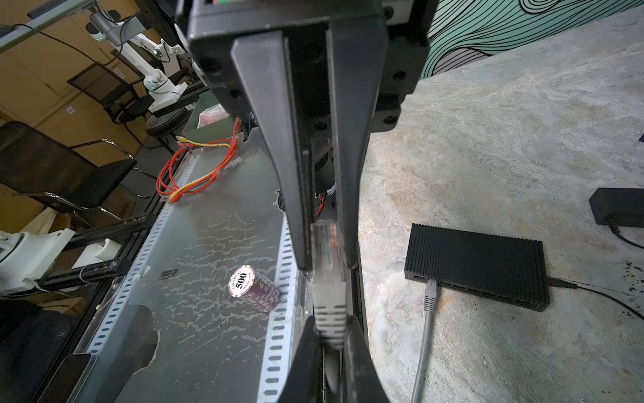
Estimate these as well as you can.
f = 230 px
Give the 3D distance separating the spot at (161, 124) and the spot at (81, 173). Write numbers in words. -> One hundred thirty-four centimetres
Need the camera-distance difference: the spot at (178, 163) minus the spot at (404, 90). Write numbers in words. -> Fifty-nine centimetres
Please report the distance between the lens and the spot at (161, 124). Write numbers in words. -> One hundred thirty-four centimetres
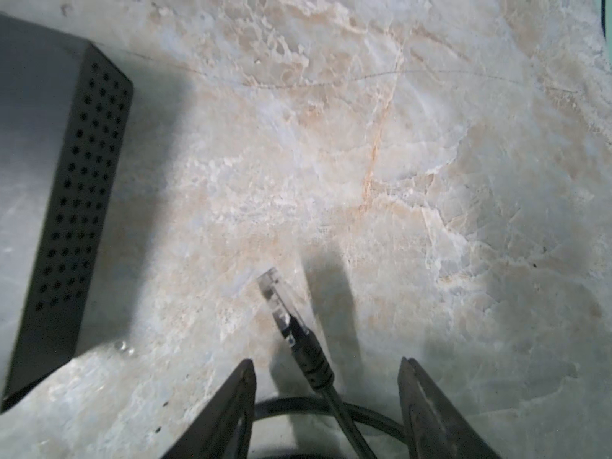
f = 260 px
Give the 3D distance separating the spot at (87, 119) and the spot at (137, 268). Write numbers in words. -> Five centimetres
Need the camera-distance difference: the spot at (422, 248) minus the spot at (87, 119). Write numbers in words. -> Three centimetres
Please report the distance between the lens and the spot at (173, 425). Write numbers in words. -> Eleven centimetres
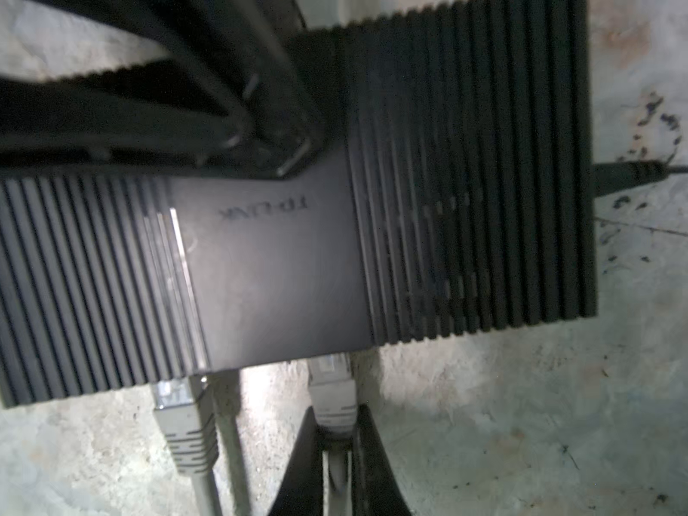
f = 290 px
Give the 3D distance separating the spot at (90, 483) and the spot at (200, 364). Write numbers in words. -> Eight centimetres
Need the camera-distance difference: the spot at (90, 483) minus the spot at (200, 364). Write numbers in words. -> Three centimetres
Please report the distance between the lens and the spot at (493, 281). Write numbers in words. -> Seven centimetres
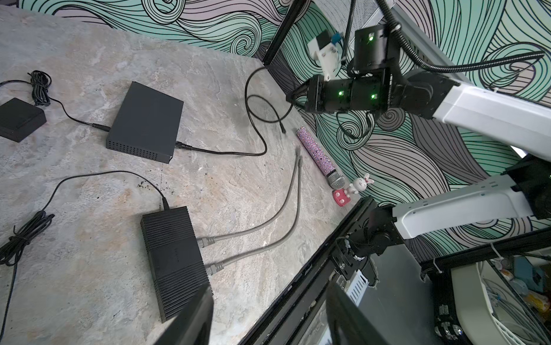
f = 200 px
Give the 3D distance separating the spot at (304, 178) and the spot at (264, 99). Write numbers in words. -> Thirty-two centimetres
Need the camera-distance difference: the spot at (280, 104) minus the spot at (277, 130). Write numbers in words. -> Twelve centimetres
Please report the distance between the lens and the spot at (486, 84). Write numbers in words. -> Fifty-six centimetres
